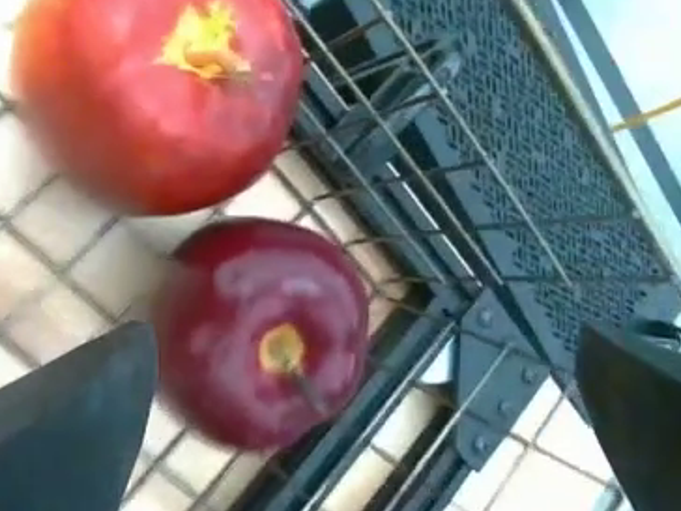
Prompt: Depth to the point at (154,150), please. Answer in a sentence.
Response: Relative to the camera, the point at (154,150) sits at a depth of 5.4 inches.

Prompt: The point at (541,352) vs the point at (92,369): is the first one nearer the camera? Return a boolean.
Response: false

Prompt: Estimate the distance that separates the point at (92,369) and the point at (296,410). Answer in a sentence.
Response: Measured in 3D, the distance from the point at (92,369) to the point at (296,410) is 3.4 inches.

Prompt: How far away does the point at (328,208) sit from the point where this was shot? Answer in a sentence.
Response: The distance from the camera to the point at (328,208) is 9.9 inches.

